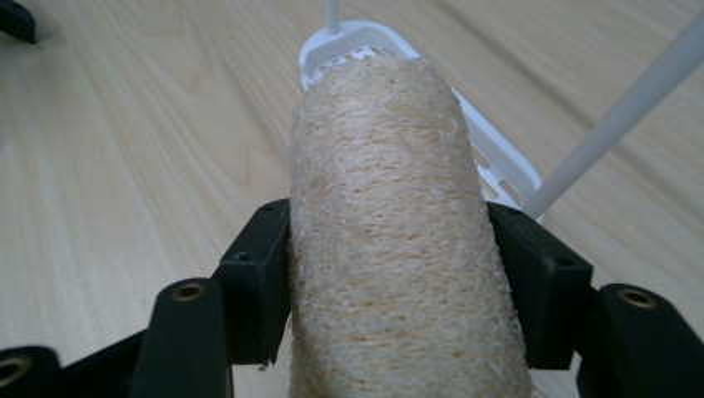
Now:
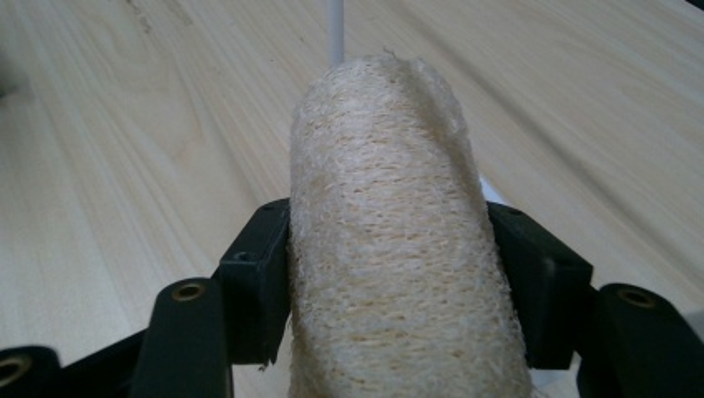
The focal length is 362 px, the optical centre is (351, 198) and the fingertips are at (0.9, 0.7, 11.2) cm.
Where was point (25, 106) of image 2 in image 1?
[59, 49]
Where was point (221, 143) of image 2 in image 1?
[230, 75]
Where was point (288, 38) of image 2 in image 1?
out of view
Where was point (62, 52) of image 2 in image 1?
[89, 5]
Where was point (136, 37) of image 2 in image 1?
out of view
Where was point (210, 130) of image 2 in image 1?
[219, 65]
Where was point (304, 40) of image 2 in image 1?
out of view
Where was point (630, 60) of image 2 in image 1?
[605, 2]
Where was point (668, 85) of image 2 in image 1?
[640, 22]
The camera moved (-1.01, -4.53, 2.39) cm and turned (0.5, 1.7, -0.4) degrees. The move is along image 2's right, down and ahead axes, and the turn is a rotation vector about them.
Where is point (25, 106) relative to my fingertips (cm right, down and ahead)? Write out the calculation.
Same point in image 1: (59, 49)
Lens distortion: small
Corrected for the turn = (59, 49) rotated by (-0.5, -1.7, 0.4) degrees = (43, 47)
Disparity in y = 47 - 106 = -59 px
Pixels from centre = 47 - 198 = -151 px
Depth = (focal length * move down - pixels from centre * move ahead) / disparity = (362 * (-4.53) - (-151) * 2.39) / (-59) = (-1639.86 - (-360.89)) / (-59) = -1278.97 / (-59) = 21.7 cm
Right of the camera ≈ -19.7 cm
Down from the camera ≈ -5.6 cm
Offset = (right, down, depth) - fingertips = (-19.7, -5.6, 21.7) - (0.9, 0.7, 11.2) = (-20.6, -6.3, 10.5) cm
If I closed now, would that point be between the fingertips? no
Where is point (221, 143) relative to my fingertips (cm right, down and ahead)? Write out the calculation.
Same point in image 1: (230, 75)
Lens distortion: small
Corrected for the turn = (230, 75) rotated by (-0.5, -1.7, 0.4) degrees = (219, 76)
Disparity in y = 76 - 143 = -67 px
Pixels from centre = 76 - 198 = -122 px
Depth = (focal length * move down - pixels from centre * move ahead) / disparity = (362 * (-4.53) - (-122) * 2.39) / (-67) = (-1639.86 - (-291.58)) / (-67) = -1348.28 / (-67) = 20.1 cm
Right of the camera = (x - centre x) * depth / focal length = (221 - 351) * 20.1 / 362 = -7.2 cm
Down from the camera = (y - centre y) * depth / focal length = (143 - 198) * 20.1 / 362 = -3.1 cm
Offset = (right, down, depth) - fingertips = (-7.2, -3.1, 20.1) - (0.9, 0.7, 11.2) = (-8.1, -3.8, 8.9) cm
If I closed now, would that point be between the fingertips? no
